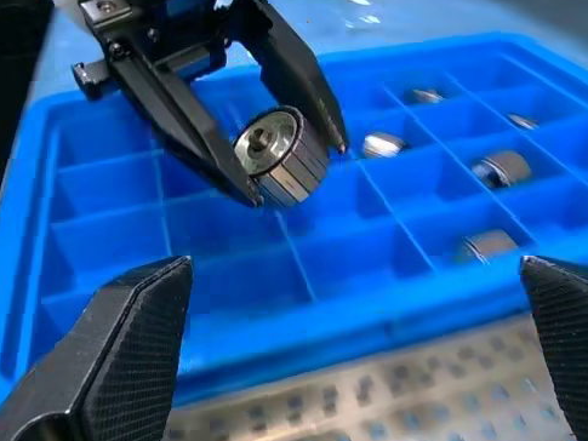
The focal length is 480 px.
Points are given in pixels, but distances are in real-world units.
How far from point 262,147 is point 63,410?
124mm

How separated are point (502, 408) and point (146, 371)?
0.166m

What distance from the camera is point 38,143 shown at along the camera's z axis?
0.257 meters

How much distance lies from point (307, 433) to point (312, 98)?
5.05 inches

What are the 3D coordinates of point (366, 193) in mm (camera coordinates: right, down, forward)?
(39, -14, 255)

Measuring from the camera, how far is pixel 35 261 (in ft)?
0.652

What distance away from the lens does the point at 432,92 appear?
1.106 feet

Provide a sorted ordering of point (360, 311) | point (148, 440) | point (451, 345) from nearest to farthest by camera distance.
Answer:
1. point (148, 440)
2. point (360, 311)
3. point (451, 345)

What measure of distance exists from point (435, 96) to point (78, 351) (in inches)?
12.53

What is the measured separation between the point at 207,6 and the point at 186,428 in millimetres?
160

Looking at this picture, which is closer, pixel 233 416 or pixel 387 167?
pixel 233 416

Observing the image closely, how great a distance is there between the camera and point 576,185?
0.817 ft

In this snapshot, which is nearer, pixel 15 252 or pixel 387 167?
pixel 15 252

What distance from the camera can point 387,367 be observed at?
19.6cm

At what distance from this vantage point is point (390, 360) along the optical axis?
0.198 meters

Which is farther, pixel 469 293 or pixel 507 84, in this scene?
pixel 507 84

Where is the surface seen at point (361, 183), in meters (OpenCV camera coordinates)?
(0.037, -0.020, 0.260)

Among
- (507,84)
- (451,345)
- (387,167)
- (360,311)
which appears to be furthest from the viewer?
(507,84)

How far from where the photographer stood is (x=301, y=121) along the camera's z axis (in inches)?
6.57

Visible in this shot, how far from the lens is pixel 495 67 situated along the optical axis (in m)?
0.356

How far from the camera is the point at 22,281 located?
18.4 cm

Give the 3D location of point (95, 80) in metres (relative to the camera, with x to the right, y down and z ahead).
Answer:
(-0.072, -0.050, 0.172)

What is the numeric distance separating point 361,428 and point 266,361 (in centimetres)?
5.6
